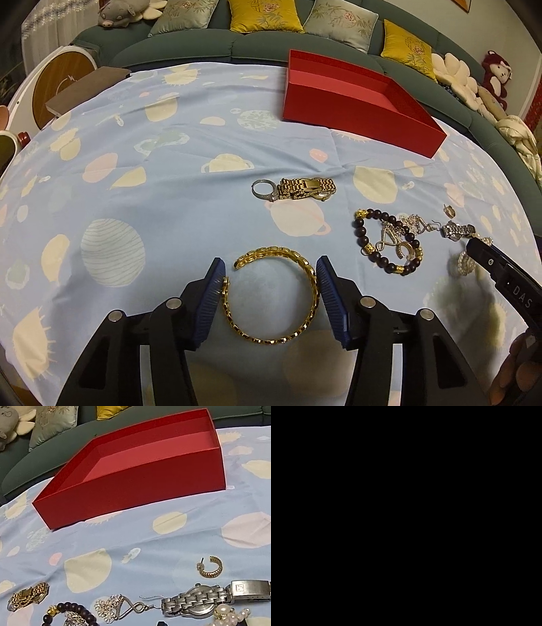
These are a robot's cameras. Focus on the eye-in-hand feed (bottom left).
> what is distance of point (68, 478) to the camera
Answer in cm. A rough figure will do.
The camera is 37cm from point (68, 478).
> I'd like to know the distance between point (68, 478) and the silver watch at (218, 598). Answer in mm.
I get 315mm.
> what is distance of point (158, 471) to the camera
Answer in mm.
Estimated at 232mm.
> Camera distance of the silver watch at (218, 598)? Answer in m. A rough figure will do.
0.13m.
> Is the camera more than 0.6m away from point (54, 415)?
Yes.
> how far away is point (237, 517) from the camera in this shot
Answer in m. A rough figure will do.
About 0.19m.
